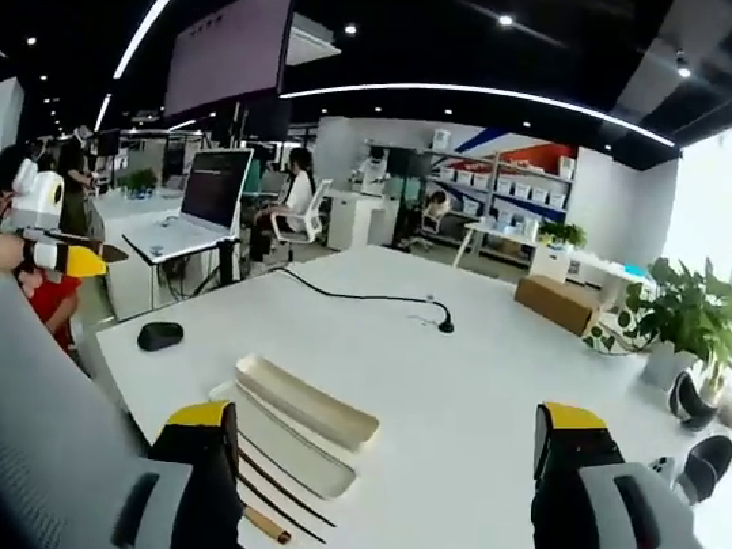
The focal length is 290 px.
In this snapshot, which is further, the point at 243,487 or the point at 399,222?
the point at 399,222

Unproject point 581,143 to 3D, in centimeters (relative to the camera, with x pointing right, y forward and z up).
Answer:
(434.6, 416.3, 272.1)

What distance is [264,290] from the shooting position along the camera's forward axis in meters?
0.744

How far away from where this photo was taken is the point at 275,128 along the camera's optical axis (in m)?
2.100

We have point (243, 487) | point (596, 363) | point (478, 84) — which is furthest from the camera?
point (478, 84)

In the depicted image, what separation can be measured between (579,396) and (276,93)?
0.971 m

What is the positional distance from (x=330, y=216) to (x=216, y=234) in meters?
3.839

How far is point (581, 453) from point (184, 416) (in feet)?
0.454

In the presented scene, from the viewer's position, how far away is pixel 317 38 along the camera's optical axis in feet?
8.382

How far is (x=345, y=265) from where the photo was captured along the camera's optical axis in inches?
41.25

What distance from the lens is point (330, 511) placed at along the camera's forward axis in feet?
0.751

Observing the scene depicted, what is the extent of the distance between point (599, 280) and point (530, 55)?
375.9 centimetres

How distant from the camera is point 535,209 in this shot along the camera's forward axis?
5.111 metres

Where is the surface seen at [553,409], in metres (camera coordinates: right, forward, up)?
(0.071, 0.084, -0.052)

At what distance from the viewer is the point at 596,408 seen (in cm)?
39.6

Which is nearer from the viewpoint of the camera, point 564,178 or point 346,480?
point 346,480

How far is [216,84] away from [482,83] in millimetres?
4578

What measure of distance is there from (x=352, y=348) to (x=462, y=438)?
0.275 m

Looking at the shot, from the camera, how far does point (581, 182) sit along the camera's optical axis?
4426 millimetres

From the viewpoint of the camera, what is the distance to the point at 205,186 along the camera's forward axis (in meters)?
0.820

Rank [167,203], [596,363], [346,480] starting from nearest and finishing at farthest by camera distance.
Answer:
[346,480] → [596,363] → [167,203]

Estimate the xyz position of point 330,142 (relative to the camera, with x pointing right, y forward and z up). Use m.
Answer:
(-0.881, 6.454, 3.227)
